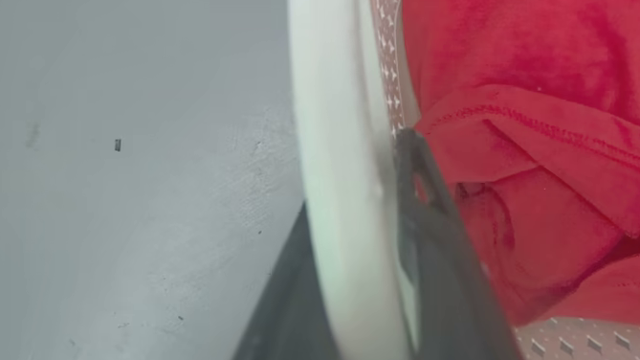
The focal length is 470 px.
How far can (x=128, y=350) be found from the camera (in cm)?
34.7

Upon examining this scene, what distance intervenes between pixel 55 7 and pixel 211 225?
0.266m

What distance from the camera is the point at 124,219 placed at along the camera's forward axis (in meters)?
0.424

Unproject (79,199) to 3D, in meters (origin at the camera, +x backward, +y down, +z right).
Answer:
(-0.428, 0.015, -0.200)

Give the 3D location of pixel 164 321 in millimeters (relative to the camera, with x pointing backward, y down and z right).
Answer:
(-335, 90, -100)

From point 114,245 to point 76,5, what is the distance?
8.22 inches

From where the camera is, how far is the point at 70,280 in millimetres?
436

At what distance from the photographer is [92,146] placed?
0.424 meters

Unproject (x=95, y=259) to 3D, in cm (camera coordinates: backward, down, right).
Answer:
(-43.0, 6.5, -18.5)

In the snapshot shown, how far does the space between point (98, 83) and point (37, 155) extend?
0.079m

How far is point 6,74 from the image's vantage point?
16.88 inches

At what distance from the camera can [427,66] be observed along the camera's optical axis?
0.203m

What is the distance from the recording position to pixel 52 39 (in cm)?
42.3

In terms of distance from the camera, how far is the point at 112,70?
0.416 meters

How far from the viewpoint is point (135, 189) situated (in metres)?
0.422
